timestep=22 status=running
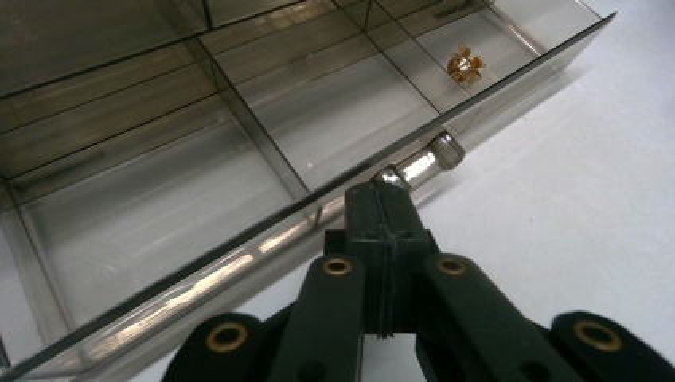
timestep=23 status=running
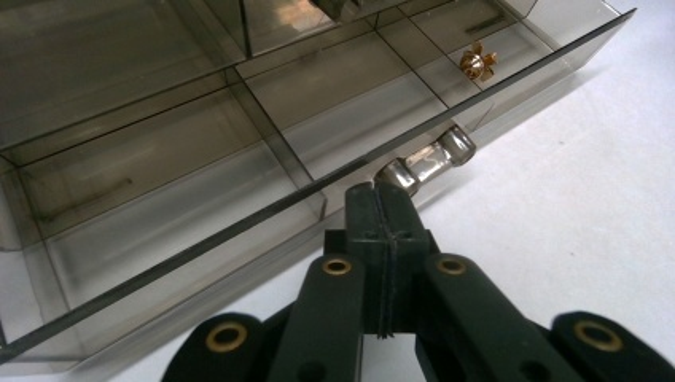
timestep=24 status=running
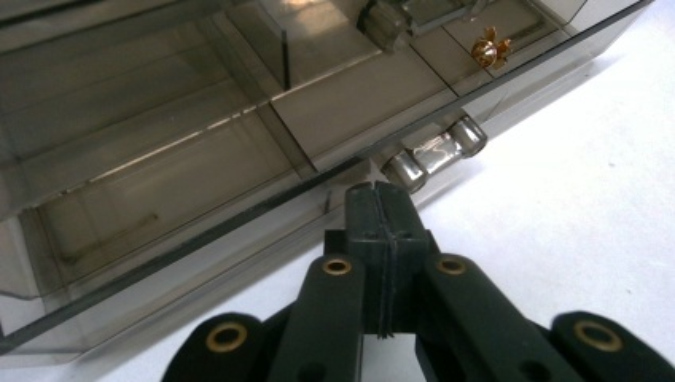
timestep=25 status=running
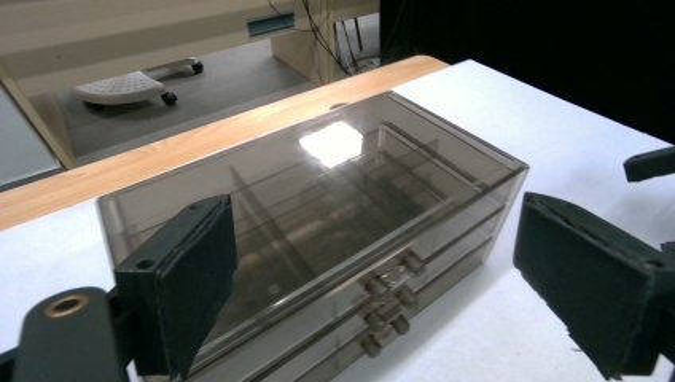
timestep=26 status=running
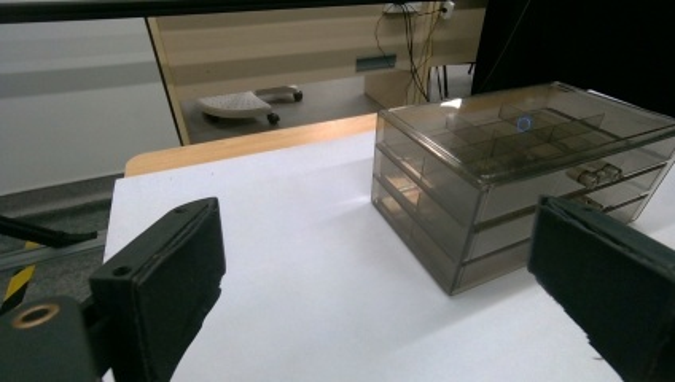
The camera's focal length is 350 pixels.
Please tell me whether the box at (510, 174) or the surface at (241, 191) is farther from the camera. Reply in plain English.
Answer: Of the box at (510, 174) and the surface at (241, 191), the camera is farther from the surface at (241, 191).
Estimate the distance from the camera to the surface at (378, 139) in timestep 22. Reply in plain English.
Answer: The camera depth at the surface at (378, 139) in timestep 22 is 13.7 centimeters.
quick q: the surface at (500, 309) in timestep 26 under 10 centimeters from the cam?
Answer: no
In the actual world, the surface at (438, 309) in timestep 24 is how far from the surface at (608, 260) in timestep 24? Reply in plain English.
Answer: The vector from the surface at (438, 309) in timestep 24 to the surface at (608, 260) in timestep 24 has a length of 9.4 centimeters.
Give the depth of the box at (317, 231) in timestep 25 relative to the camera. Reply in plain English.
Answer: Along the camera's viewing axis, the box at (317, 231) in timestep 25 is 18.7 centimeters out.
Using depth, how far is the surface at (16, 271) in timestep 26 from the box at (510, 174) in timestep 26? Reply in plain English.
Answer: The straight-line distance between the surface at (16, 271) in timestep 26 and the box at (510, 174) in timestep 26 is 137.2 centimeters.
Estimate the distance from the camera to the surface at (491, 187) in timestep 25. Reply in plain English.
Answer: The surface at (491, 187) in timestep 25 has a depth from the camera of 20.8 centimeters.
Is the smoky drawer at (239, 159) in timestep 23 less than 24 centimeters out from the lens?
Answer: yes
